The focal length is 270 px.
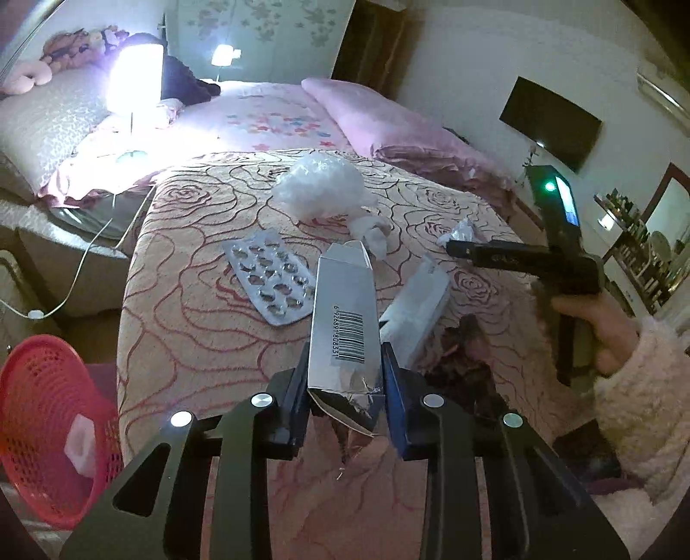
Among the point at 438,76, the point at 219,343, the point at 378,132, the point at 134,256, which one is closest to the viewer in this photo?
the point at 219,343

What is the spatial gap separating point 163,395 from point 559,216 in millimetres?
318

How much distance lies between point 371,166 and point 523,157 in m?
2.01

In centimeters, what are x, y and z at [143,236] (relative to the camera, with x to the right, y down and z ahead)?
(-18.6, -4.6, 19.2)

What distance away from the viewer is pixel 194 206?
23.5 centimetres

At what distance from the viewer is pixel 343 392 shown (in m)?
0.09

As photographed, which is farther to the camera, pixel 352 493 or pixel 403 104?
pixel 403 104

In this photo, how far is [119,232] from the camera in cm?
51.7

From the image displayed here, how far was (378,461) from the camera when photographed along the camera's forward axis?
0.455 feet

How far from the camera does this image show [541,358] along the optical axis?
0.796ft

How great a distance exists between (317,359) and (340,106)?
1.24 meters

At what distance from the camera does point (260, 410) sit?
0.234 ft

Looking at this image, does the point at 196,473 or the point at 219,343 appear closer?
the point at 196,473

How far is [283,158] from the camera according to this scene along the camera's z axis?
38.1 centimetres

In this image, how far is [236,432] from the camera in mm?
61

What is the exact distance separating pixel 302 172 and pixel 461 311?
20.3cm

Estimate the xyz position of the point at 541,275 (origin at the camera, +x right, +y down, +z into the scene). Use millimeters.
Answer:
(176, -10, 192)

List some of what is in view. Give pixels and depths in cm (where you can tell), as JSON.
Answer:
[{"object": "red mesh basket", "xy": [42, 409]}, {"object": "barcode", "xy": [345, 319], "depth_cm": 11.7}, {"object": "silver blister pack", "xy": [269, 280], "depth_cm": 20.4}]
